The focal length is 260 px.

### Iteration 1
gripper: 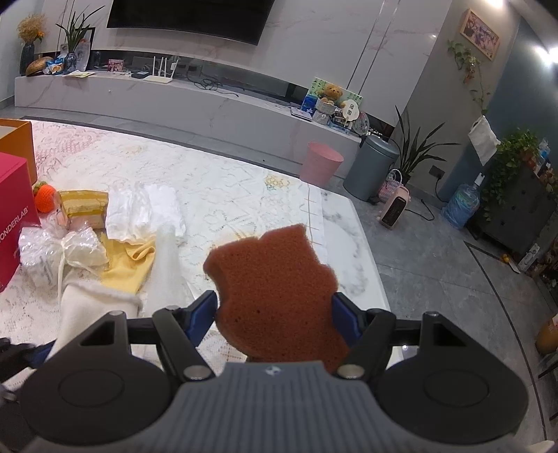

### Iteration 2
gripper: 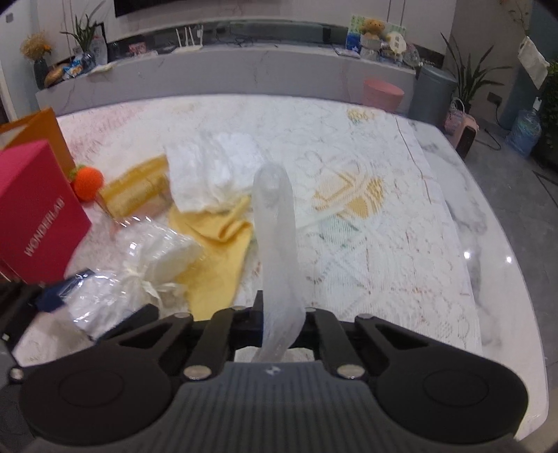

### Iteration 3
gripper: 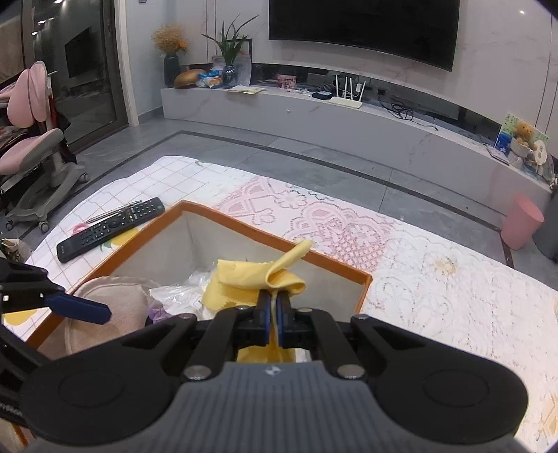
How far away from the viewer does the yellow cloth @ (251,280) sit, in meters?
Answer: 0.14 m.
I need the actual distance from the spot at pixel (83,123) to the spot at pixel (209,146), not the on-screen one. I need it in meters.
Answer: 1.33 m.
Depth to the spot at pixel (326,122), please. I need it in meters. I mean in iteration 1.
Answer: 1.62 m.
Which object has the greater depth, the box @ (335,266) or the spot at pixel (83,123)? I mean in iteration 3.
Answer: The spot at pixel (83,123).
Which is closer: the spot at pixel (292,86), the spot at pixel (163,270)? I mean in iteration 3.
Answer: The spot at pixel (163,270).
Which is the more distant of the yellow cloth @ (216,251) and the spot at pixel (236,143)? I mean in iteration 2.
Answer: The spot at pixel (236,143).
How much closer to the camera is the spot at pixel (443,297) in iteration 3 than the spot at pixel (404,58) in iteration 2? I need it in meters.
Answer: 0.93 m.
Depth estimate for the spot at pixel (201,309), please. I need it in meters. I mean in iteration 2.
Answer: 0.19 m.
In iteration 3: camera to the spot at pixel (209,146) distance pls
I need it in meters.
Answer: 1.55 m.
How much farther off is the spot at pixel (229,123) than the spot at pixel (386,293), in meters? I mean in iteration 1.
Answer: 0.48 m.
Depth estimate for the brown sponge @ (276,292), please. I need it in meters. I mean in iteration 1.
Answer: 0.11 m.
